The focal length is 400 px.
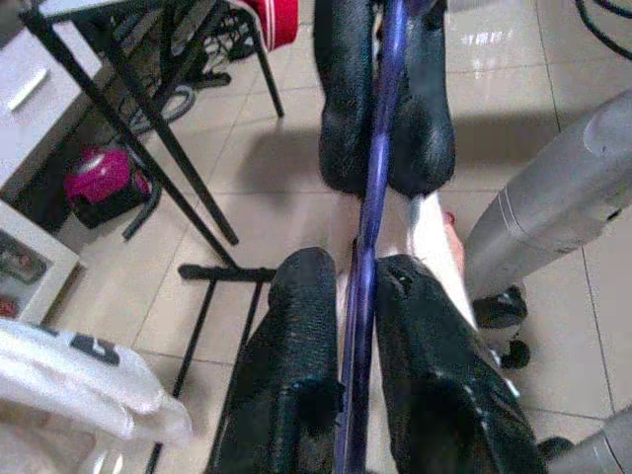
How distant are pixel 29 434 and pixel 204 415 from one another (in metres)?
0.535

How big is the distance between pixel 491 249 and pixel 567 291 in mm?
550

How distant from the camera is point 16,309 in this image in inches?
42.91

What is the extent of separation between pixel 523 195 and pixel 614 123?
0.104 meters

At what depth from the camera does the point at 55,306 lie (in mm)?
1192

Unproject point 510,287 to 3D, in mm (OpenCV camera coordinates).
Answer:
(252, 65, 532)

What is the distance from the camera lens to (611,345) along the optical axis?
0.812 meters

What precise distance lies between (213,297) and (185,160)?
386 millimetres

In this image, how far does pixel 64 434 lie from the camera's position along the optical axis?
18.70 inches

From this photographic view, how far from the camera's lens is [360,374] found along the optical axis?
0.087 meters

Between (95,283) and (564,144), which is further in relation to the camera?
(95,283)

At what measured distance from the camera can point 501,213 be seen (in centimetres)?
44.0

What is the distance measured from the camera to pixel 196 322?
1068mm

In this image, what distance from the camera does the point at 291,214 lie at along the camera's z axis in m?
1.229

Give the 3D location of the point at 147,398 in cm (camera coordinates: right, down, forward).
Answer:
(-23.1, 21.4, 53.5)

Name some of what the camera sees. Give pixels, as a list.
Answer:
- blue hanger (368,247)

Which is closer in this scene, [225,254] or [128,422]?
[128,422]

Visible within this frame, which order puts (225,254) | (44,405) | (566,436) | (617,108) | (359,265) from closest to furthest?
(359,265)
(617,108)
(44,405)
(566,436)
(225,254)
